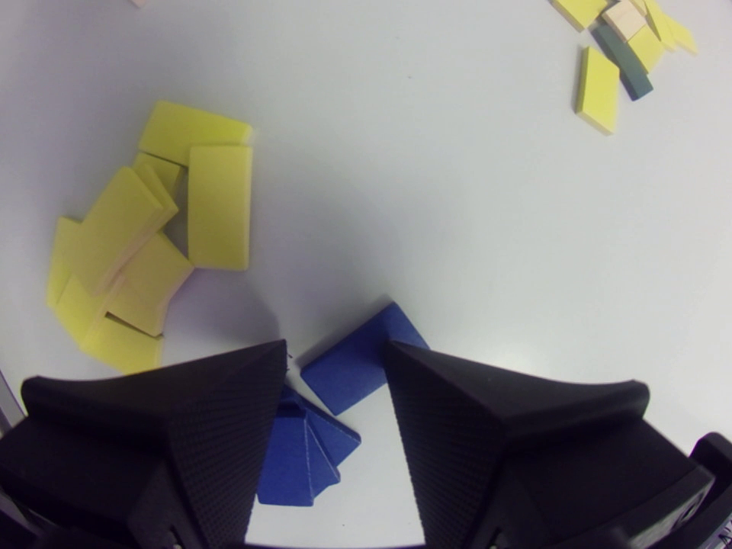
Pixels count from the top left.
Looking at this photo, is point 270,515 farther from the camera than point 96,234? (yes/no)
yes

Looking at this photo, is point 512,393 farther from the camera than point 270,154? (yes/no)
no

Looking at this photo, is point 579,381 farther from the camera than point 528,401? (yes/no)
yes

